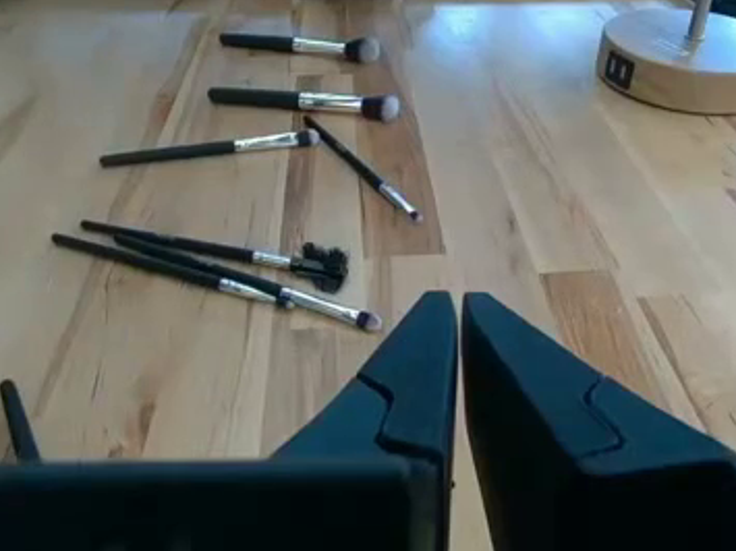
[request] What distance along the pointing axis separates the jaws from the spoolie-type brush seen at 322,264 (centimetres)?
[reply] Something like 21.3 centimetres.
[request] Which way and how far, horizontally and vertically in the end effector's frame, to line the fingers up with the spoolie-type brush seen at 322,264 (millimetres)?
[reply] The gripper should go 51 millimetres left and 93 millimetres down.
